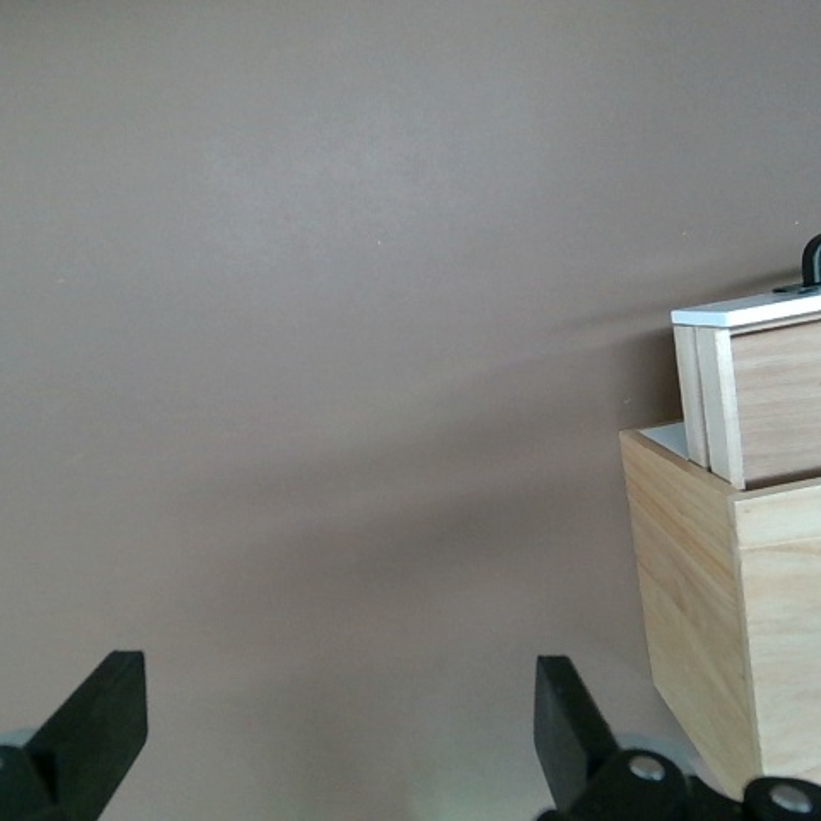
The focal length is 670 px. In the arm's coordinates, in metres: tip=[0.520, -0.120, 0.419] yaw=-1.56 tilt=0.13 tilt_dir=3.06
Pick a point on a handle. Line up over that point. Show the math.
Handle: pixel (815, 248)
Going straight down, the gripper lands at: (379, 384)
Gap right in the image ≈ 0.276 m
Gap up in the image ≈ 0.107 m
Image right, in the arm's axes = (cos(yaw), sin(yaw)) = (cos(-1.56), sin(-1.56)) = (0.011, -1.000)
Image up, in the arm's axes = (-sin(yaw), cos(yaw)) = (1.000, 0.011)
Move = gap right × image right + gap up × image up = 0.276 × (0.011, -1.000) + 0.107 × (1.000, 0.011) = (0.110, -0.275) m
Goal = tip + move = (0.520, -0.120) + (0.110, -0.275) = (0.630, -0.395) m
Distance to move = √(0.110² + (-0.275)²) = 0.296 m
Already lined up (within 0.02 m)? 0.296 ≥ 0.02, so no
